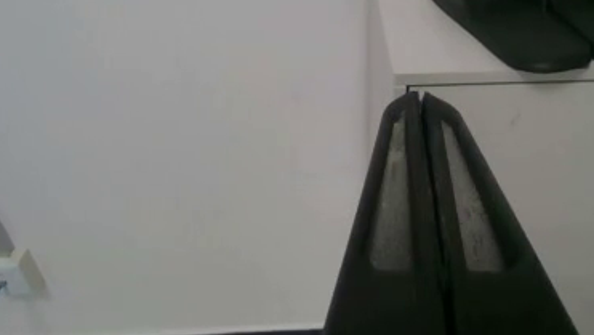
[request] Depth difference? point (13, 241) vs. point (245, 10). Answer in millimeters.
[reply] 232
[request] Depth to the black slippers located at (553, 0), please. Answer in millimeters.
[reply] 391
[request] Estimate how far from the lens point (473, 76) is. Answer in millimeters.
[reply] 334
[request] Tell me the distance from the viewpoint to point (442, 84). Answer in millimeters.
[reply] 338
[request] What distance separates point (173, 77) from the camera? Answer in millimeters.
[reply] 653
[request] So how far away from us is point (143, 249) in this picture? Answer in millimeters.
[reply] 834
